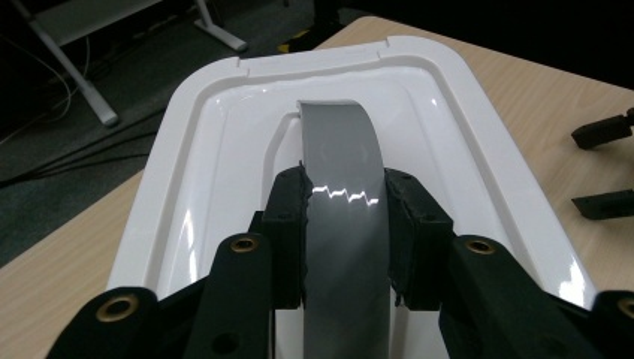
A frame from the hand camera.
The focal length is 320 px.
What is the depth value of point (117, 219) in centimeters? 34.8 centimetres
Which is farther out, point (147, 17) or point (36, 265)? point (147, 17)
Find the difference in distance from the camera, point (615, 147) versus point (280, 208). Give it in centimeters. 24.5 centimetres
